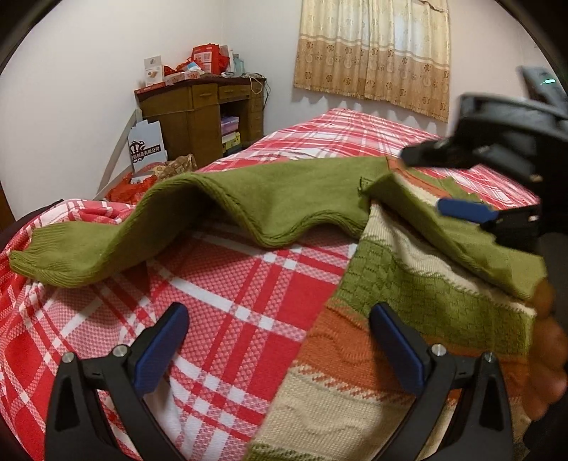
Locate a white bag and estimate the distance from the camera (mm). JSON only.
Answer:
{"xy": [147, 145], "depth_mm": 1305}

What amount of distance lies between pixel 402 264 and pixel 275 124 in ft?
7.851

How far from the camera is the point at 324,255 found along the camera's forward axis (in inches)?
5.61

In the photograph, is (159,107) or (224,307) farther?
(159,107)

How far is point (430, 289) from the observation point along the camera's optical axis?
0.117 metres

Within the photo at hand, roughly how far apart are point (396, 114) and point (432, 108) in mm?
400

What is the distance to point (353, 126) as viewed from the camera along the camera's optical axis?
58.6 cm

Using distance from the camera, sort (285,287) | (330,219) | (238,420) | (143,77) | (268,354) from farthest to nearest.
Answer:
(143,77) → (330,219) → (285,287) → (268,354) → (238,420)

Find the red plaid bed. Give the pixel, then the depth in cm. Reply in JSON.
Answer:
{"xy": [231, 301], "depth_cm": 11.5}

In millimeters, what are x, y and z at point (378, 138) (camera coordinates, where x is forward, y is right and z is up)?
(459, 253, 259)

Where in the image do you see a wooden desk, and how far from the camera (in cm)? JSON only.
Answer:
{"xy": [199, 117], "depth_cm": 123.6}

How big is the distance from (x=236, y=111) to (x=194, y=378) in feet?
7.128

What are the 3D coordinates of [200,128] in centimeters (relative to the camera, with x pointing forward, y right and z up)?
(129.2, -53.8, 78.3)

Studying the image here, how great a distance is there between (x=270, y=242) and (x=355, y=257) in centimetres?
5.6

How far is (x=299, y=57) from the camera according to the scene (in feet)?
5.022

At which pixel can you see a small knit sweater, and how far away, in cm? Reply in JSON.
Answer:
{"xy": [408, 294], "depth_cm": 11.6}

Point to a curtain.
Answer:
(373, 53)

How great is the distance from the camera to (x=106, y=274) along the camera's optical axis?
0.315 ft

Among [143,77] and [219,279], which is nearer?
[219,279]

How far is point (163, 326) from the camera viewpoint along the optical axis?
0.269 ft

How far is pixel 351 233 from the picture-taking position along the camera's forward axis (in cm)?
14.9

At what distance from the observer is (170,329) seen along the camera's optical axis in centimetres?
8.4
